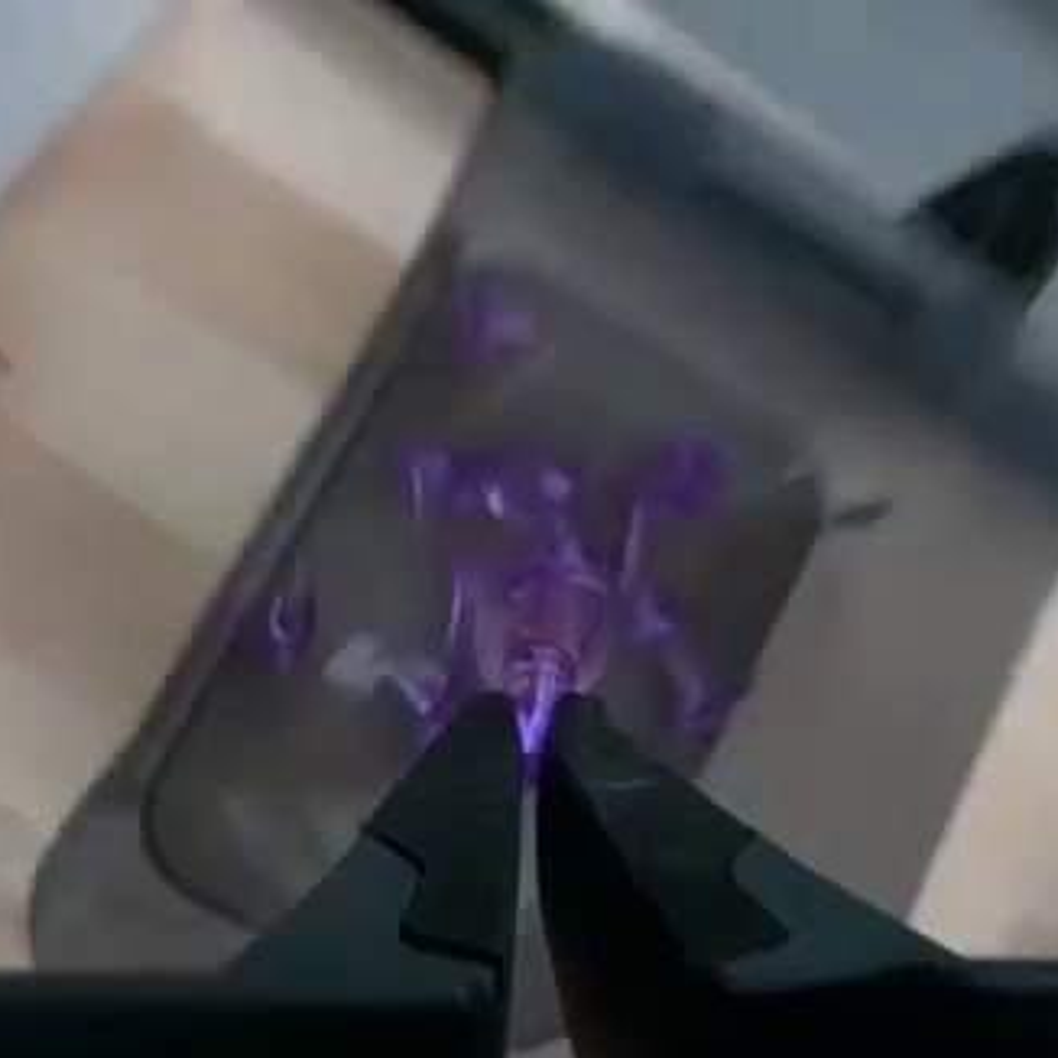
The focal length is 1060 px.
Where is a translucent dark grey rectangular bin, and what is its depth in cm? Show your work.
Pixel: (692, 485)
Endpoints: (290, 479), (926, 858)
Size in the image = sqrt((926 - 290)^2 + (858 - 479)^2) = 740 px
Physical size: about 19.3 cm
Distance from the camera = focal length * physical size / size in the image = 1060 * 19.3 / 740 = 27.6 cm
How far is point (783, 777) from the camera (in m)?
0.269
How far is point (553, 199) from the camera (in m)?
0.275
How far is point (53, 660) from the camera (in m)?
0.240
